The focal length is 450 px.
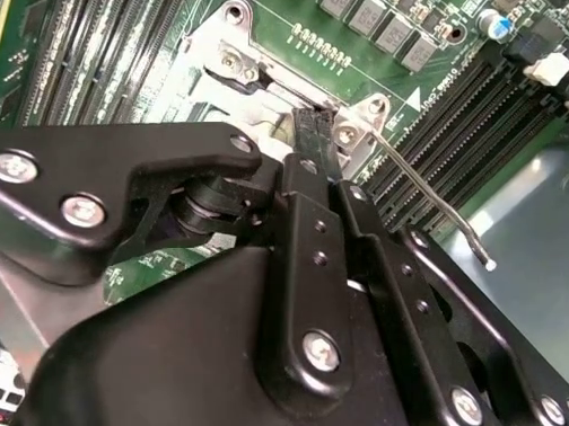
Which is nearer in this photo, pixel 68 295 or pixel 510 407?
pixel 68 295

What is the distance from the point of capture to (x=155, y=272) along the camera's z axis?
7.80 inches

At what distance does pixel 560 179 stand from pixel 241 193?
11.9 cm

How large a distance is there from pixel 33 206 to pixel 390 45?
11.3cm

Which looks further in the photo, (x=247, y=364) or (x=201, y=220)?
(x=201, y=220)

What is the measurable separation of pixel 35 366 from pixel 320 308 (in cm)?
4.4

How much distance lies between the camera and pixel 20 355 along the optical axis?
6.5cm

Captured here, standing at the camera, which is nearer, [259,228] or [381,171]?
[259,228]

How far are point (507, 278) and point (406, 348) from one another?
0.098m

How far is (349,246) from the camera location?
0.115 m

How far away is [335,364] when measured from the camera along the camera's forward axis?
0.068 metres

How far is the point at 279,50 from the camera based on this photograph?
0.469ft

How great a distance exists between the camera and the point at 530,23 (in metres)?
0.139

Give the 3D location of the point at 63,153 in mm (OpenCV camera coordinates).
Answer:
(-39, -10, 78)

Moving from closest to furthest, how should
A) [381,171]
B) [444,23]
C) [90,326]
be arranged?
[90,326] < [444,23] < [381,171]

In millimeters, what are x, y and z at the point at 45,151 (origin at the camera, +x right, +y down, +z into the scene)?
(-41, -11, 76)

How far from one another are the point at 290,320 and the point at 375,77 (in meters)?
0.105

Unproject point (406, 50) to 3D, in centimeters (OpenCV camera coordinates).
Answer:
(3.8, -5.1, 14.1)

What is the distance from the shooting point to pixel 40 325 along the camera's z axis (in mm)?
64

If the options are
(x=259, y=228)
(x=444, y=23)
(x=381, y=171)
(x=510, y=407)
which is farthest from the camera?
(x=381, y=171)

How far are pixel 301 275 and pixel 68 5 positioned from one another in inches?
4.39

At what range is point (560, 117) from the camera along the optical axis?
0.478 ft

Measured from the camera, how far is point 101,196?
0.074m
